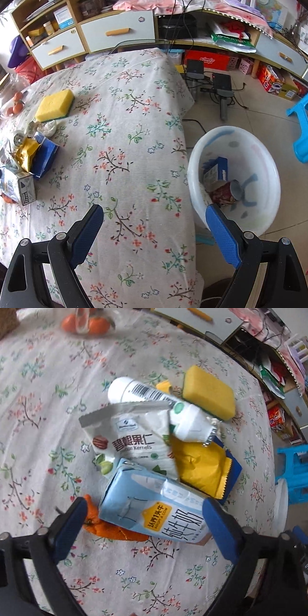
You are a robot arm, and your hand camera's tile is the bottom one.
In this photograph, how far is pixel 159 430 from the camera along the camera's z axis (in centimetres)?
13.3

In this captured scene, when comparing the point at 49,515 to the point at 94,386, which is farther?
the point at 94,386

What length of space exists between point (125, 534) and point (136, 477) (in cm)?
6.2

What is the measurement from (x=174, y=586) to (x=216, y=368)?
0.39 metres

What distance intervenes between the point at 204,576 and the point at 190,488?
0.15 meters

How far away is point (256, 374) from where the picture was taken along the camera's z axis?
62.5cm

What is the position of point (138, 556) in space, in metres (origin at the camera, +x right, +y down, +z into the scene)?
(-0.016, 0.106, 0.147)

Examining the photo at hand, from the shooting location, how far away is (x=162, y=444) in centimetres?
13.4

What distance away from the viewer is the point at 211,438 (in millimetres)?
132

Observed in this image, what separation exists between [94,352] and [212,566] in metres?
0.36

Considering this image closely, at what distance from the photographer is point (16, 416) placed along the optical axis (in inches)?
4.56

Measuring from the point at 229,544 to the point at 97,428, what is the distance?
12.9cm

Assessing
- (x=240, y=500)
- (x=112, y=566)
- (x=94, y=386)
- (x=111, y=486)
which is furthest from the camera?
(x=240, y=500)

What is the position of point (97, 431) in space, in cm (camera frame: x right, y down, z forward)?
(-4.8, -2.6, 12.4)

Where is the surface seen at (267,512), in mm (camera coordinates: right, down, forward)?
(248, 111, 249)

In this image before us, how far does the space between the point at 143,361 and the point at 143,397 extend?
0.350 feet

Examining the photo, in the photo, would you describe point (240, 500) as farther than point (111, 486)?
Yes

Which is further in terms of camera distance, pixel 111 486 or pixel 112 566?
pixel 112 566

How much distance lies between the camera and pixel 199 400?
0.634ft

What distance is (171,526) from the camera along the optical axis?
129 millimetres

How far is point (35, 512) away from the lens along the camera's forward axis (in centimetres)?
11.2

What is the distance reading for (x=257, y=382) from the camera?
333 millimetres

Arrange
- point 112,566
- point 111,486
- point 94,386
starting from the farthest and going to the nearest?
point 94,386
point 112,566
point 111,486
